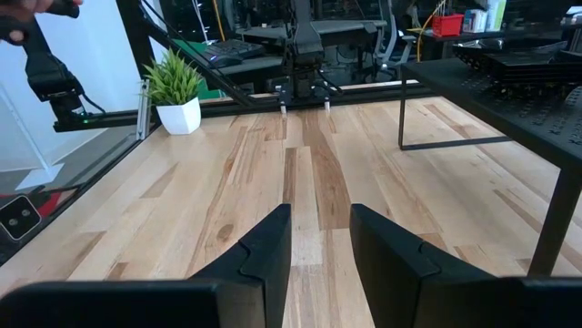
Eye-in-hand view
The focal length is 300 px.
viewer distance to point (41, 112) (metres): 1.79
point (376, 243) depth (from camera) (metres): 0.08
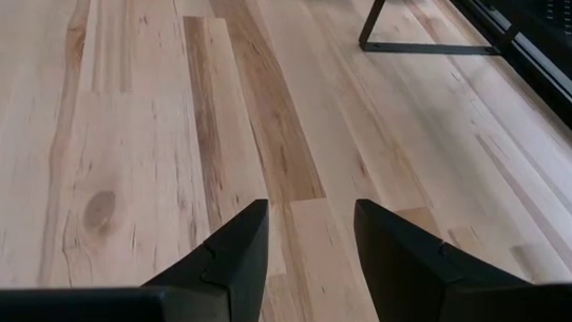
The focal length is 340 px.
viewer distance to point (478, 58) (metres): 0.44
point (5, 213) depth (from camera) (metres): 0.20
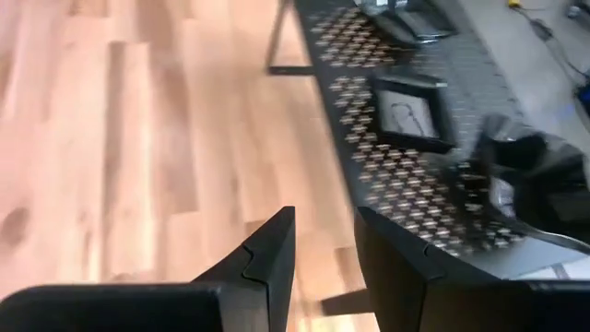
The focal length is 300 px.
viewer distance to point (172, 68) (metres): 0.37
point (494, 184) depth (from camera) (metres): 0.21
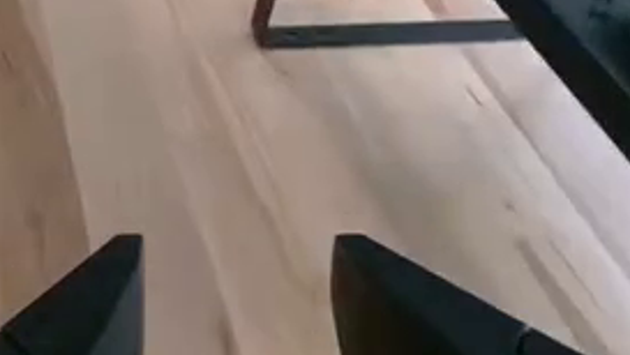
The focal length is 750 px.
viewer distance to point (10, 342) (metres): 0.07
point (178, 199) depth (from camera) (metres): 0.30
